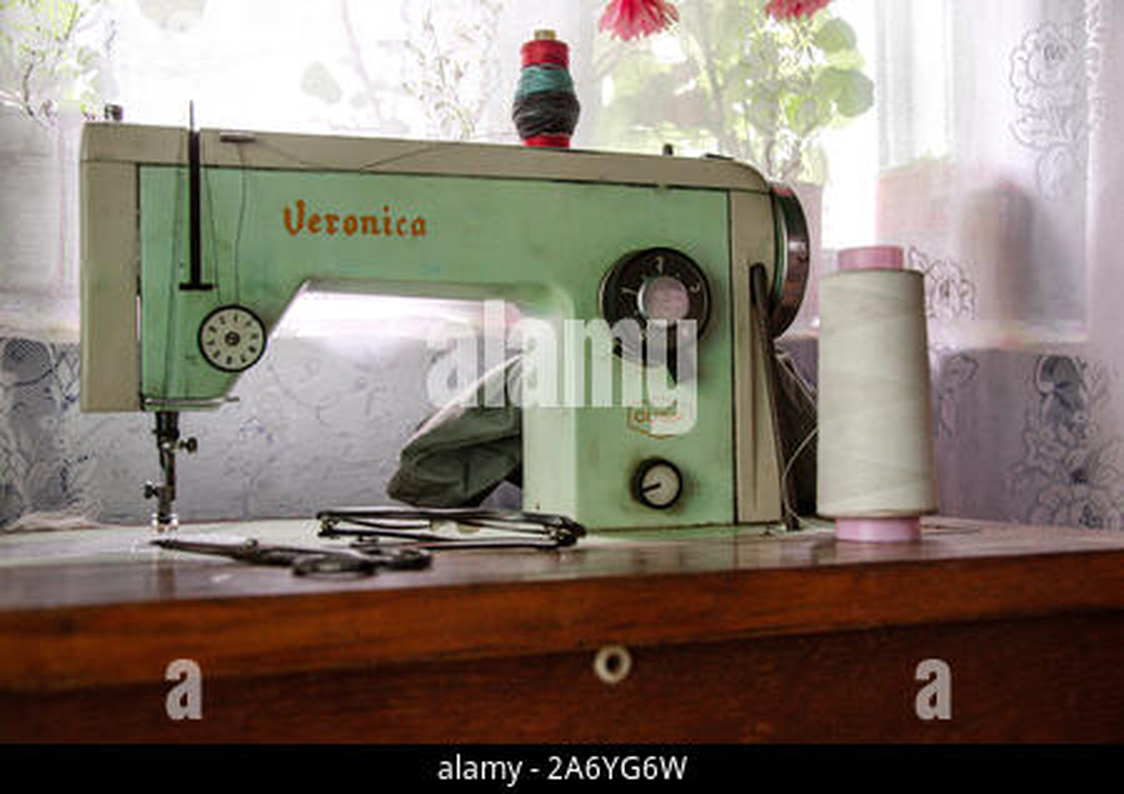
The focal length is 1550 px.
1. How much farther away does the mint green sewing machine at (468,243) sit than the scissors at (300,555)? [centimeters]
About 13.1 cm
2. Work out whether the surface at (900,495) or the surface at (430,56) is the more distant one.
The surface at (430,56)
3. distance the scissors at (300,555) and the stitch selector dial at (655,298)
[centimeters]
About 26.9 cm
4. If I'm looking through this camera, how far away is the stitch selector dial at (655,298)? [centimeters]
About 90.1 cm
